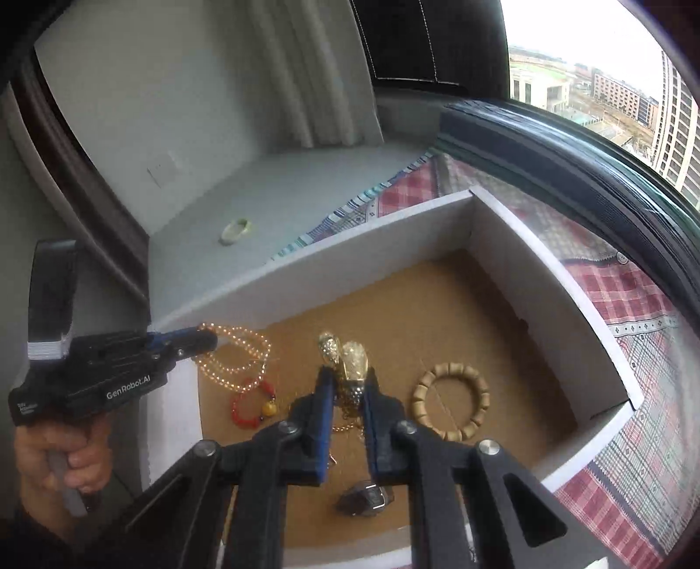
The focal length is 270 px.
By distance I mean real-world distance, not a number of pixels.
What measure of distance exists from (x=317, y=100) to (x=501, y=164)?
1.585ft

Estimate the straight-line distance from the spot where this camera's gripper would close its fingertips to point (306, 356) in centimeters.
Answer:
20.4

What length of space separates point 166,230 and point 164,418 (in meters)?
0.684

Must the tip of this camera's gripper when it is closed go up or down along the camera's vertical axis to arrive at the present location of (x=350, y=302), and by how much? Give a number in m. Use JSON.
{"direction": "up", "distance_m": 0.036}

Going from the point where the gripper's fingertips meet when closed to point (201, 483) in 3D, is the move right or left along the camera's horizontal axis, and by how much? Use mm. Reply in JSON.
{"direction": "left", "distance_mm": 38}

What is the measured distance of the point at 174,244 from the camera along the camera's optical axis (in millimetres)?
620

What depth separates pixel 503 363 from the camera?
25.6cm

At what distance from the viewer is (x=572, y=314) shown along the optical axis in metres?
0.181

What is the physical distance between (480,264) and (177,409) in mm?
444

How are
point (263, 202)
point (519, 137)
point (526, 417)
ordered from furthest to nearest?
1. point (263, 202)
2. point (519, 137)
3. point (526, 417)

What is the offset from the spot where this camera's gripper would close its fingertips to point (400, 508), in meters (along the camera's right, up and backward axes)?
(0.053, -0.166, -0.074)

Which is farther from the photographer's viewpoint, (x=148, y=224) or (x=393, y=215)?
(x=148, y=224)

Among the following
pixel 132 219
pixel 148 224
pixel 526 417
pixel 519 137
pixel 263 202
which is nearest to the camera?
pixel 526 417

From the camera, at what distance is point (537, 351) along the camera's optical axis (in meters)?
0.250

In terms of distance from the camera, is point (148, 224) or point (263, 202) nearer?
point (263, 202)

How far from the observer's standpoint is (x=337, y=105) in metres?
0.545

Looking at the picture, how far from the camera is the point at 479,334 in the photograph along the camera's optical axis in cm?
28.4

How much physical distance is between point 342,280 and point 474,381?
198 millimetres

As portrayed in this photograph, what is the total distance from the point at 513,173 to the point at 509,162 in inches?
0.88

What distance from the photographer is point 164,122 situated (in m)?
0.534

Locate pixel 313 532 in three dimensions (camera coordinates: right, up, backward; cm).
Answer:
(-3.3, -24.2, -20.4)

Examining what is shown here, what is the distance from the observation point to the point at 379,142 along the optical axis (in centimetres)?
60.4

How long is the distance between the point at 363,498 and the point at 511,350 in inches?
8.71

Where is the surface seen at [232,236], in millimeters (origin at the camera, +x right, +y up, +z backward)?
(-241, 141, -527)

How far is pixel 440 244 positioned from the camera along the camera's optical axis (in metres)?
0.336

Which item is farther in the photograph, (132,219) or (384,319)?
(132,219)

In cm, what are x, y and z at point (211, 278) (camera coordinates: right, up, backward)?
(-26.2, 4.8, -48.1)
